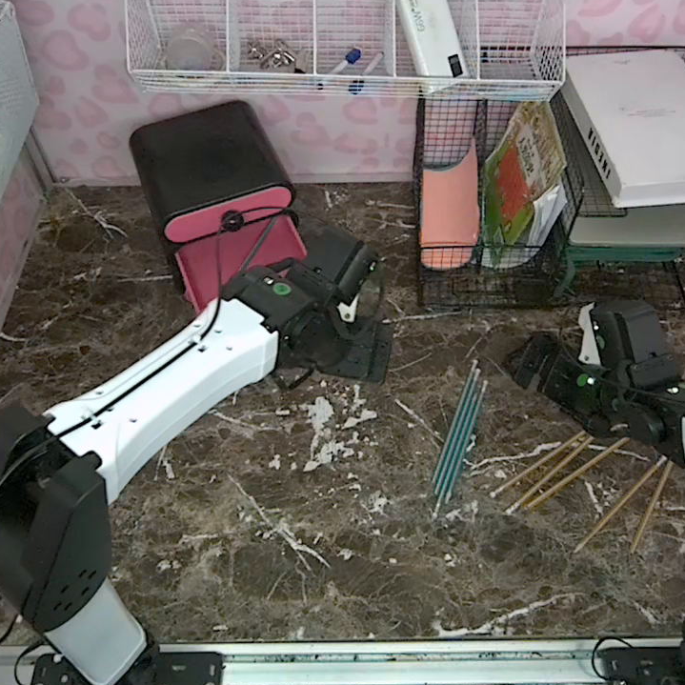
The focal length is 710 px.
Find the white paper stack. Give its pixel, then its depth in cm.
(661, 137), 93.7 cm
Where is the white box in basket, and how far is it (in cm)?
(433, 36), 93.5 cm
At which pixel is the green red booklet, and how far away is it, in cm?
(527, 175), 103.4 cm
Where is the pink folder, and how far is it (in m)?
(450, 199), 1.196 m
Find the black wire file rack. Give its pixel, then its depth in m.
(499, 195), 1.110 m
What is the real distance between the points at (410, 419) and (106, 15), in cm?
71.8
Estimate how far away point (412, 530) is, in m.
0.863
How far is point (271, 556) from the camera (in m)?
0.841
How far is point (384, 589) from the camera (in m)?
0.818
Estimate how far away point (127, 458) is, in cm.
47.4
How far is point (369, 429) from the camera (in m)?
0.942
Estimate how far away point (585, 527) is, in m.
0.859
